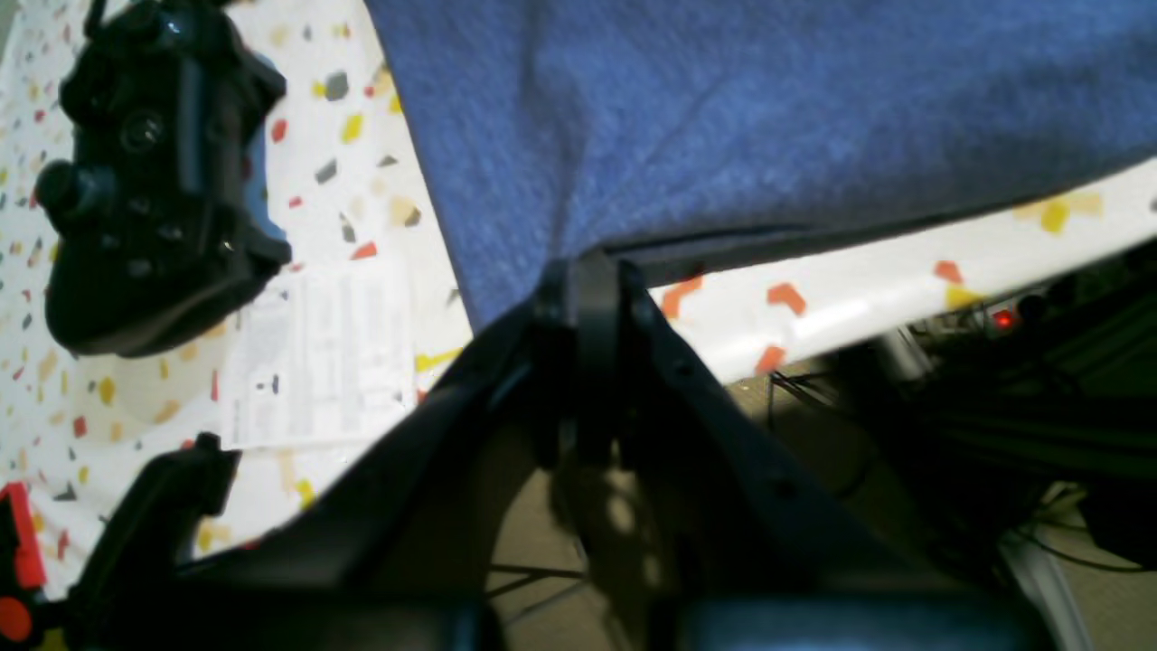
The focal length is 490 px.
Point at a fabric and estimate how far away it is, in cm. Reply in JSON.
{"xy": [664, 129], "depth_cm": 14.9}
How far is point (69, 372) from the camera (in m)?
0.245
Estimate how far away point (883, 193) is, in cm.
13.2
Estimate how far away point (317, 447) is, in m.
0.191
